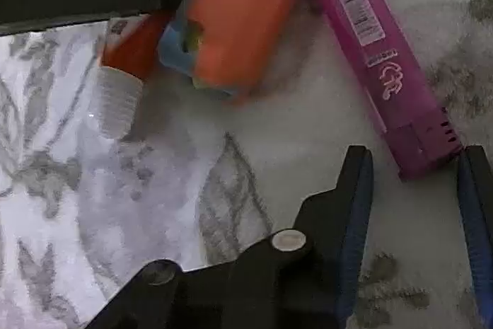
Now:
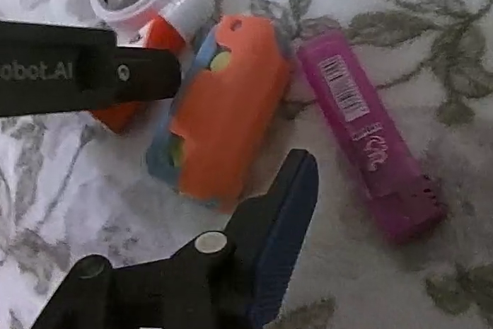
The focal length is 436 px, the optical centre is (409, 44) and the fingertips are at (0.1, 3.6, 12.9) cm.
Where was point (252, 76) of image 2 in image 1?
out of view
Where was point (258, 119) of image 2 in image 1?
[281, 10]
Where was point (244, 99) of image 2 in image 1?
out of view
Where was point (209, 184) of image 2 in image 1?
[226, 72]
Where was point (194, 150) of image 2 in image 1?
[212, 37]
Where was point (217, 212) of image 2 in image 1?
[234, 104]
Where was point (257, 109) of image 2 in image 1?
out of view
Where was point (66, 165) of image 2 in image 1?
[78, 80]
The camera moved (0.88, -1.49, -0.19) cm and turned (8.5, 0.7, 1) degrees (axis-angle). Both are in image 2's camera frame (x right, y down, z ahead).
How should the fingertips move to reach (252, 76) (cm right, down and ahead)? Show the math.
Match in image 1: out of view, so can't triangulate
Depth by eye ≈ 14.7 cm
Right of the camera ≈ -5.6 cm
Down from the camera ≈ 1.1 cm
Offset = (right, down, depth) - fingertips = (-5.6, 1.1, 14.7) - (0.1, 3.6, 12.9) = (-5.7, -2.5, 1.8) cm
Would the fingertips close on that exact spot? no
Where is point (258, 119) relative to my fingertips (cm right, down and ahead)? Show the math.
Match in image 1: (281, 10)
Lens distortion: too large to triangulate
Depth by eye ≈ 14.3 cm
Right of the camera ≈ -5.2 cm
Down from the camera ≈ 2.6 cm
Offset = (right, down, depth) - fingertips = (-5.2, 2.6, 14.3) - (0.1, 3.6, 12.9) = (-5.3, -1.0, 1.4) cm
Would the fingertips close on that exact spot? no
